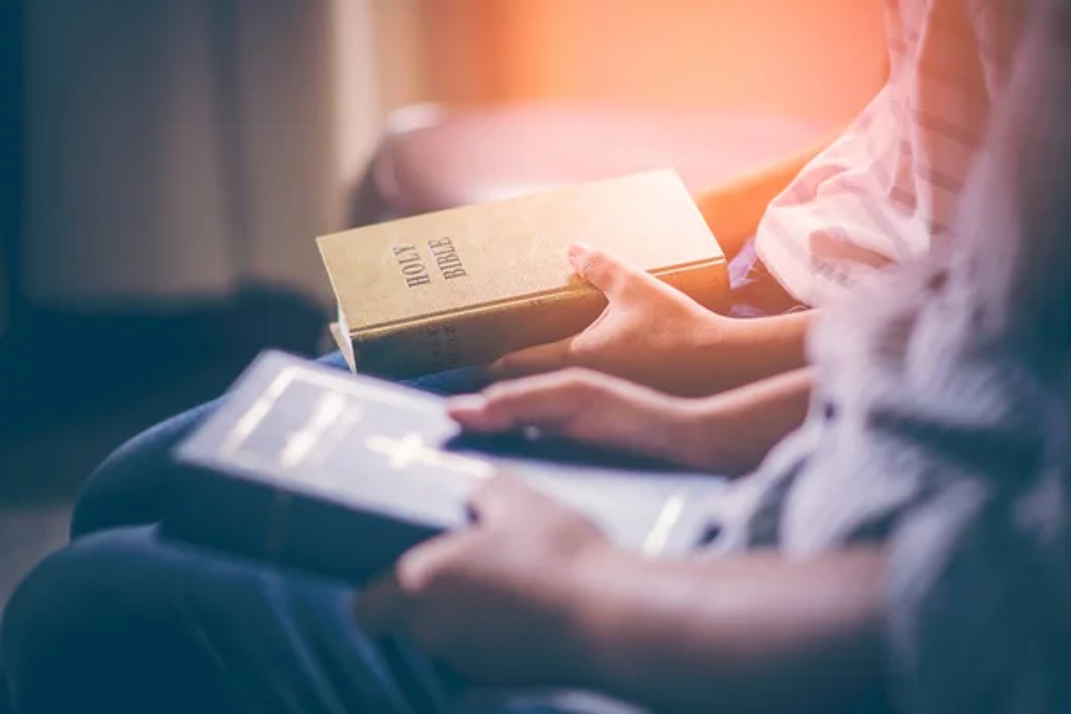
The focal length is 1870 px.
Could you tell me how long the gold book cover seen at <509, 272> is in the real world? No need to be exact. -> 185 mm
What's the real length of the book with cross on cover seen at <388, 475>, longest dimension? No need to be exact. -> 215 mm
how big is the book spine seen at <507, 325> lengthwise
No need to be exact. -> 182 mm
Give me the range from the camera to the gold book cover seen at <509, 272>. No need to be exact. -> 915 mm
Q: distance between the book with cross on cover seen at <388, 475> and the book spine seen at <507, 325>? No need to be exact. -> 168 mm
